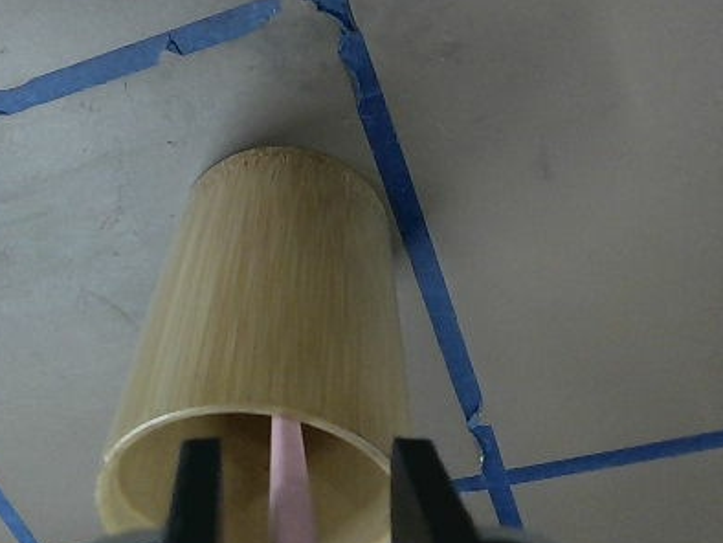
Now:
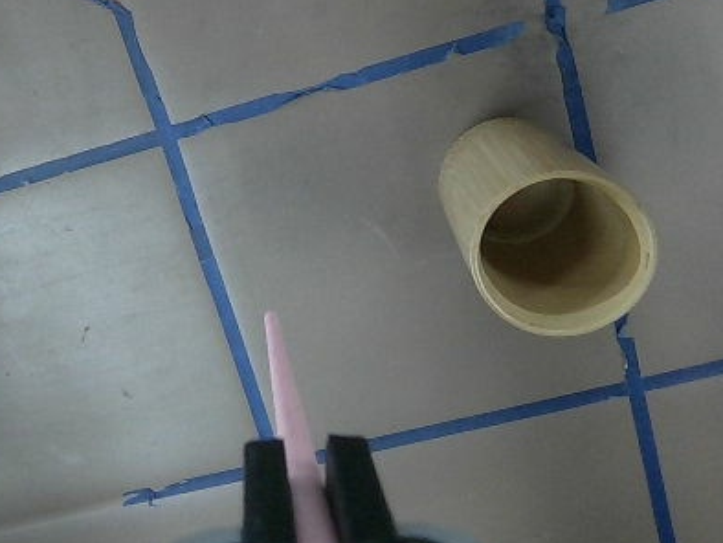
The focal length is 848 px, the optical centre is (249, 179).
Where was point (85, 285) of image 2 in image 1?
out of view
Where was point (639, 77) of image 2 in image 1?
[480, 80]
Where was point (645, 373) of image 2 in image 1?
[508, 465]
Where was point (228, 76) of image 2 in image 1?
out of view
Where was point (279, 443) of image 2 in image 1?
on the gripper
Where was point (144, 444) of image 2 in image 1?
out of view
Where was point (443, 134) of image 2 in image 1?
[174, 174]
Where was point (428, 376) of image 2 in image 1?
hidden
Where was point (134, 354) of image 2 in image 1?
out of view
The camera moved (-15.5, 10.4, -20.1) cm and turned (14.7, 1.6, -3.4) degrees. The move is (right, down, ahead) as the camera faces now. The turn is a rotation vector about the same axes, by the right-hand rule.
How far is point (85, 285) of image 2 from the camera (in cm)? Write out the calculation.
In image 1: out of view, so can't triangulate
Depth by eye ≈ 55.8 cm
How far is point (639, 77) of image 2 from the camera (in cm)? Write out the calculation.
In image 1: (480, 80)
Lens distortion: small
Without the rotation = (480, 80) rotated by (-14.7, -1.6, 3.4) degrees = (455, 312)
Disparity in y = 312 − 77 = 235 px
Pixels from centre = 312 − 179 = 133 px
Depth = (focal length × move down − pixels from centre × move ahead) / disparity = (848 × 10.4 − 133 × (-20.1)) / 235 = (8819.2 − (-2673.3)) / 235 = 11492.5 / 235 = 48.9 cm
